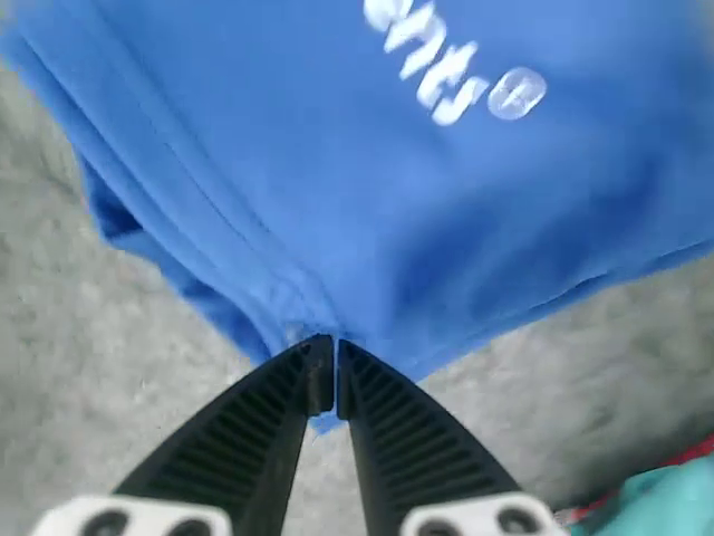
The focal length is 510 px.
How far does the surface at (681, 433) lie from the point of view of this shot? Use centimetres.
roughly 19.8 centimetres
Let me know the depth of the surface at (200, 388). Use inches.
roughly 7.6 inches
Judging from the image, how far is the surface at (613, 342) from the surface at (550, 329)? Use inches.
roughly 0.9 inches
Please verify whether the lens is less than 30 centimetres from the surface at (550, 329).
yes
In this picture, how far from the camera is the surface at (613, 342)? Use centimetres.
roughly 18.3 centimetres
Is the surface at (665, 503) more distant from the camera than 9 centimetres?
yes
